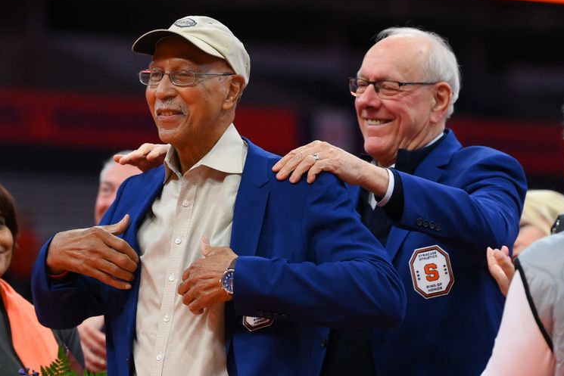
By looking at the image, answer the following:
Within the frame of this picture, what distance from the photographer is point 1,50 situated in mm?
24604

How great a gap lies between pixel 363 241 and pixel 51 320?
0.96 meters

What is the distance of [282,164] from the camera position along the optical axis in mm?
5043

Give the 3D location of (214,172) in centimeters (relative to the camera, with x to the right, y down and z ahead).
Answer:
(-18, -4, 517)

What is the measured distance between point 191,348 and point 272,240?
1.16 ft

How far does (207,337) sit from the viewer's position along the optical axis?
4.79 m

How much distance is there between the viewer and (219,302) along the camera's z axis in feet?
15.3

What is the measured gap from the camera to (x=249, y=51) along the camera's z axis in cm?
3008

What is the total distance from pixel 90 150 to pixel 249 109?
180 centimetres

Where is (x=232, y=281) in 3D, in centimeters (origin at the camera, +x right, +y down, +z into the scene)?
(-12, 22, 459)

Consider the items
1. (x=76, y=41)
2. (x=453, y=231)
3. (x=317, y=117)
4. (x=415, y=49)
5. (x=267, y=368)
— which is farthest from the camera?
(x=76, y=41)

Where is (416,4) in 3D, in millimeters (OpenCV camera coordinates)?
(1945, -2644, 28211)

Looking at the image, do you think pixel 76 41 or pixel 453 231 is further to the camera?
pixel 76 41

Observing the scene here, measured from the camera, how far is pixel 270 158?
17.0 feet

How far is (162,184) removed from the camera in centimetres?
539

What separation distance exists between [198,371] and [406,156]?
179 centimetres

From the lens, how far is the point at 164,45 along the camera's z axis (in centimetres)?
512

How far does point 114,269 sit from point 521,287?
1.43 meters

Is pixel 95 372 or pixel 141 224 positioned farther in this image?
pixel 95 372

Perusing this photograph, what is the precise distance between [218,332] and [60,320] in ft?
1.99

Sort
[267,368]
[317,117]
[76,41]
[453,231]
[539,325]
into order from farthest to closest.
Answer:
1. [76,41]
2. [317,117]
3. [453,231]
4. [267,368]
5. [539,325]

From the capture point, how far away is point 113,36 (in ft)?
96.8

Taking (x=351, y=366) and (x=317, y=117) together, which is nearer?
(x=351, y=366)
